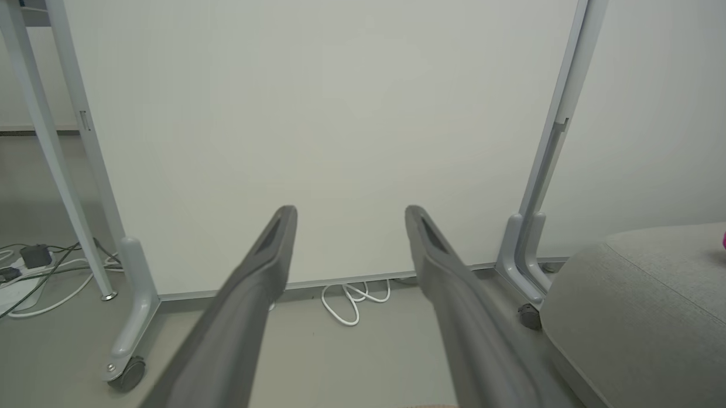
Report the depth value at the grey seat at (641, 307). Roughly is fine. 42 centimetres
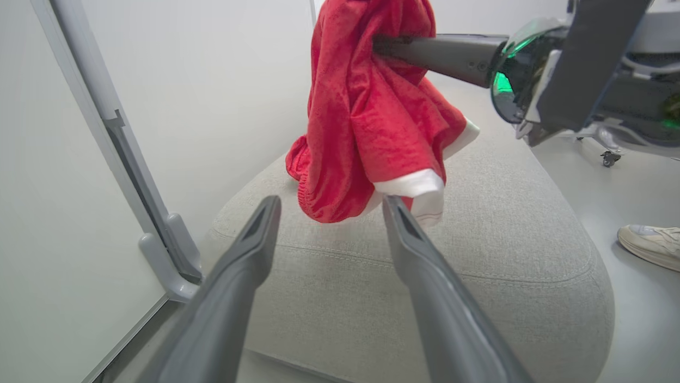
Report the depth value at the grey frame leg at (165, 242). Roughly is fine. 64 centimetres
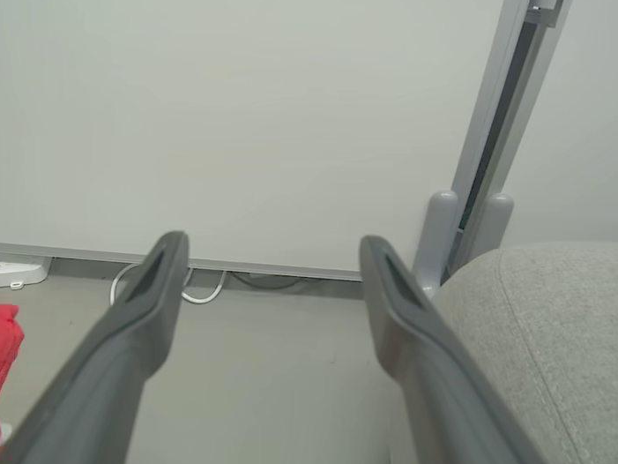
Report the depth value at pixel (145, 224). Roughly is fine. 68 centimetres
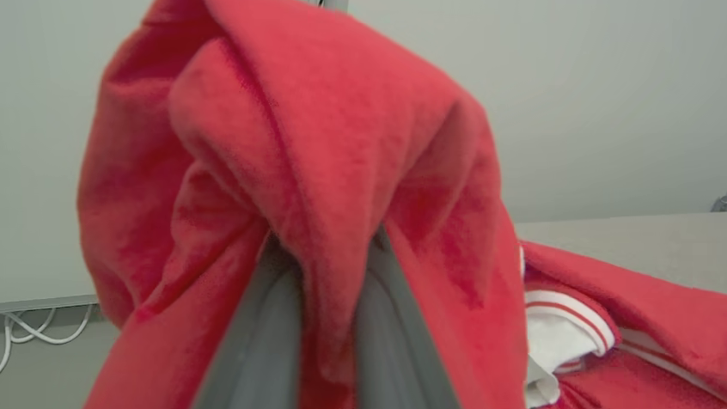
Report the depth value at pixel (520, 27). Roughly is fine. 70 centimetres
